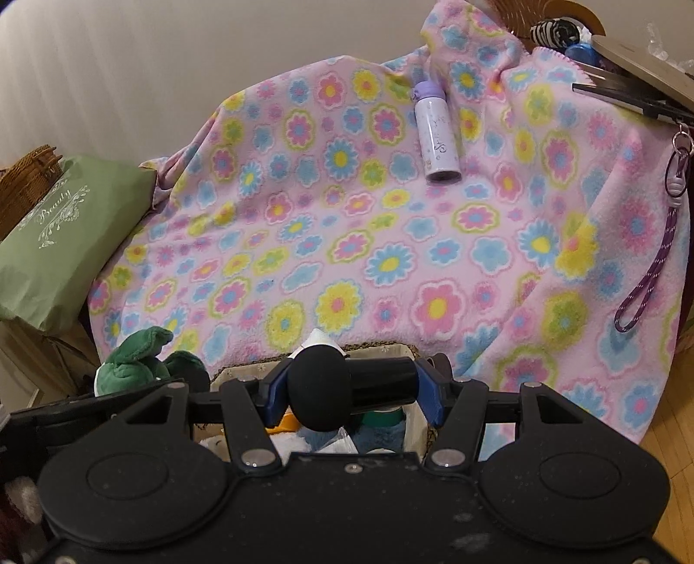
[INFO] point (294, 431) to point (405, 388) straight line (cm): 21.0
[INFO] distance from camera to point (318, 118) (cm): 54.8
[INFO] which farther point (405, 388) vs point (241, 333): point (241, 333)
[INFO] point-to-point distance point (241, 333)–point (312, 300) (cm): 9.6
